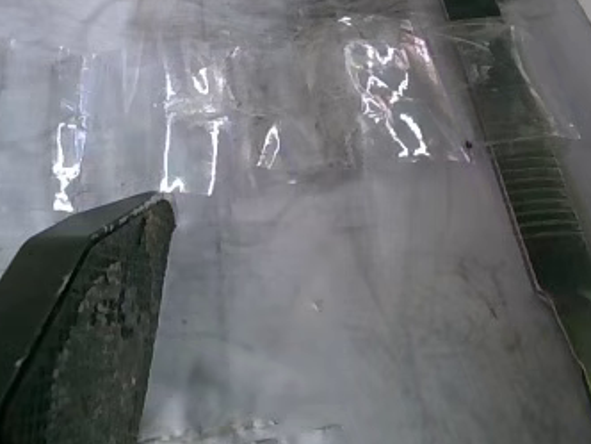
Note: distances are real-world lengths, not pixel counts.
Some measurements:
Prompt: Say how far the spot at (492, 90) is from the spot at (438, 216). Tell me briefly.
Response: Looks like 2.8 centimetres.

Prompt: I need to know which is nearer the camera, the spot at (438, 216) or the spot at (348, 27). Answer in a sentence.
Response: I'd say the spot at (438, 216).

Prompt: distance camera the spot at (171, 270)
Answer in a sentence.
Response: It's 9.8 centimetres away.

